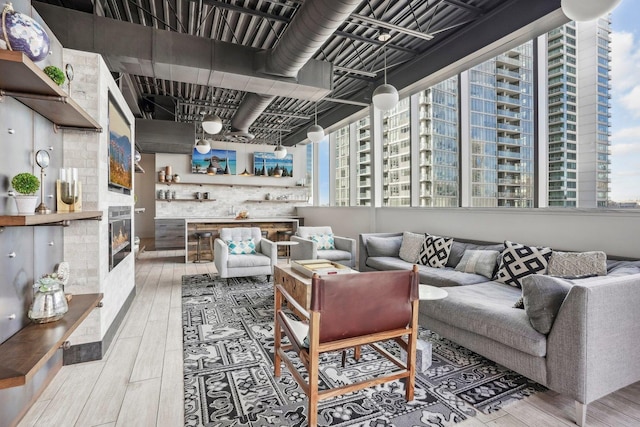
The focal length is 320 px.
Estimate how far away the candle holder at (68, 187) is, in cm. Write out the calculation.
Edge pixels: (68, 167), (69, 212)
Actual span ~ 30.3 cm
Span in pixels = sqrt((69 - 68)**2 + (212 - 167)**2) = 45 px
Distance = focal length * actual span / span in pixels = 320 * 30.3 / 45 = 215.5 cm
